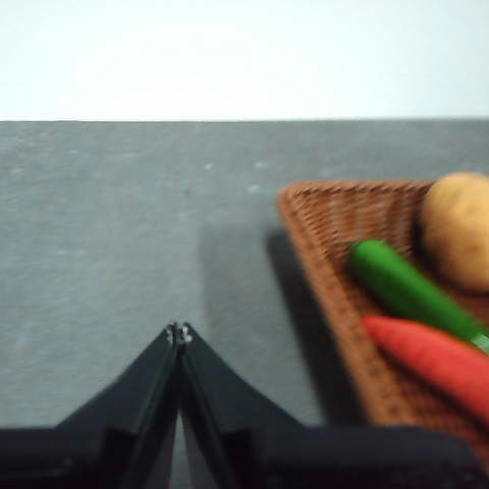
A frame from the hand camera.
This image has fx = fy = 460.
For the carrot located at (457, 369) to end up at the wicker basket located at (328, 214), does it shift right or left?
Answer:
left
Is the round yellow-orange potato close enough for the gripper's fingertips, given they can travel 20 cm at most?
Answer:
no
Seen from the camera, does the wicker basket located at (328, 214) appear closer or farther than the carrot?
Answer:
farther
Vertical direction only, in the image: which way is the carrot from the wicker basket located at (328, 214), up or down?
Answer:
down
